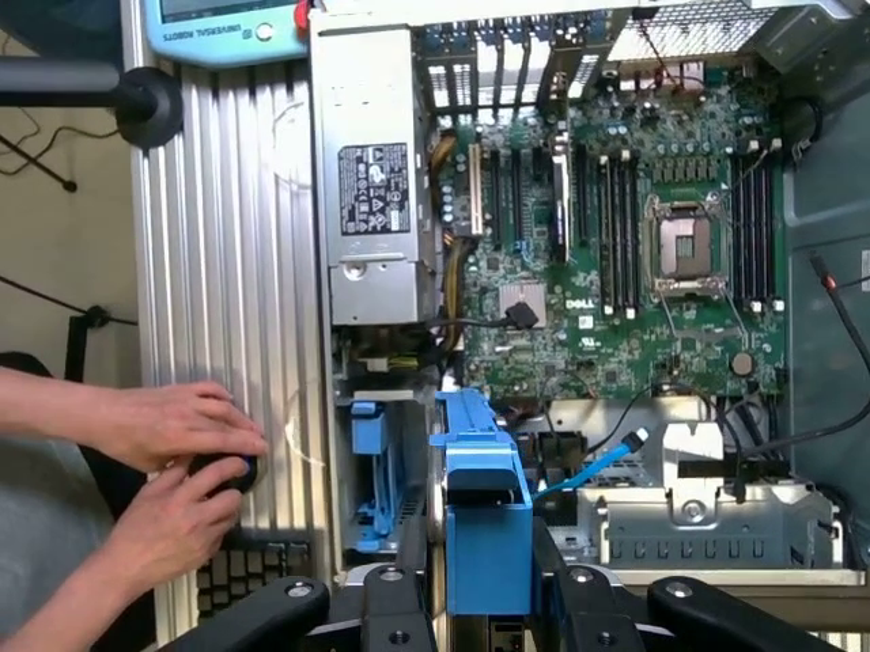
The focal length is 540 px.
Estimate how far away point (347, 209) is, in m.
0.386
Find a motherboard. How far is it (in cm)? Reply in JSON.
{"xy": [623, 213], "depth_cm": 51.0}
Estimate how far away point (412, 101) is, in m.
0.382
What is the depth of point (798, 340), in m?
0.486
